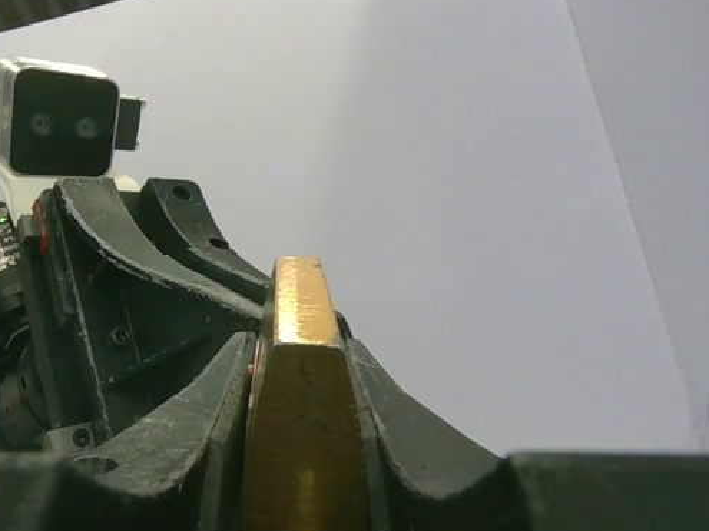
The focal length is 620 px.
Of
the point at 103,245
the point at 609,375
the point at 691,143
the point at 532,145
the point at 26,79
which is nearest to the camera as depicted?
the point at 103,245

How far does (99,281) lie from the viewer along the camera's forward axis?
0.585 feet

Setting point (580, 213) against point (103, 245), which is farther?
point (580, 213)

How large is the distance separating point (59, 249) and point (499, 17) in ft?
2.507

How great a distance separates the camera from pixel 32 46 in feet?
2.113

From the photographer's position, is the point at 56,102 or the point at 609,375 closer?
the point at 56,102

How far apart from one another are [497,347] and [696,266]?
0.277 m

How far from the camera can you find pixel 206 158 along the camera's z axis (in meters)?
0.708

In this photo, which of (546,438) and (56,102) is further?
(546,438)

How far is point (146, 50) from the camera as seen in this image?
68.2 centimetres

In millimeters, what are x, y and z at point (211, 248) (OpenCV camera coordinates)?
(-43, -5, 185)

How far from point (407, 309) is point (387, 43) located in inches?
13.04

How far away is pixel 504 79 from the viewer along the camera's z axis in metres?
0.827

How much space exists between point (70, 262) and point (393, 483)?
5.60 inches

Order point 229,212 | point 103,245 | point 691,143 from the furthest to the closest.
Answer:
point 691,143
point 229,212
point 103,245

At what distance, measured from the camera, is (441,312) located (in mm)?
815

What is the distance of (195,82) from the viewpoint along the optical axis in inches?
27.56

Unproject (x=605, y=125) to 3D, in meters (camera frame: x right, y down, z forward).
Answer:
(0.343, -0.193, 0.882)

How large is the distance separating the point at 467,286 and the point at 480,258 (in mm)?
41

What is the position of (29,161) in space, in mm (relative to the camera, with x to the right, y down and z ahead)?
(-120, -39, 221)

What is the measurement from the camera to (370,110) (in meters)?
0.769

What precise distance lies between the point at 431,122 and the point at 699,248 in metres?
0.380

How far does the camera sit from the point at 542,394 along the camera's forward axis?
87.1 centimetres
